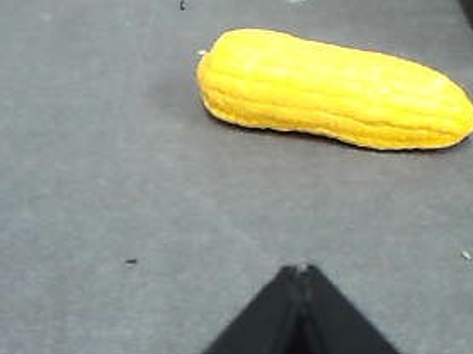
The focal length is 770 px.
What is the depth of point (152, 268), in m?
0.30
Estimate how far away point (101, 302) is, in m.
0.28
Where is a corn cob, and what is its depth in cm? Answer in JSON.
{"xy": [337, 87], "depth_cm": 35.4}
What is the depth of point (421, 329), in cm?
27.6
